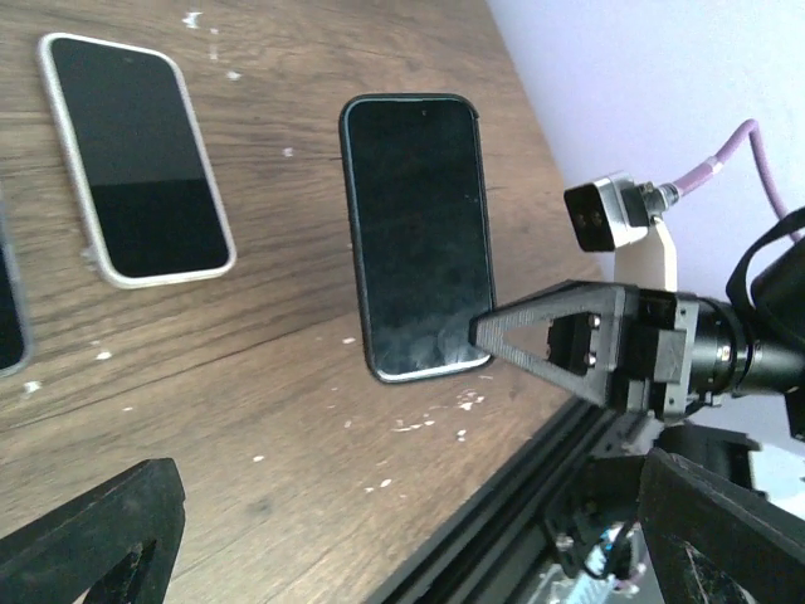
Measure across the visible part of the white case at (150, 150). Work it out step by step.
Actual size ≈ 8.0 cm
Edge pixels: (70, 173), (200, 136)
Apparent size = √((200 − 70)² + (173 − 136)²) = 135 px
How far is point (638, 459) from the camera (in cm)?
46.9
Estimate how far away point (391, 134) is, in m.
0.25
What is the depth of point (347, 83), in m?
0.45
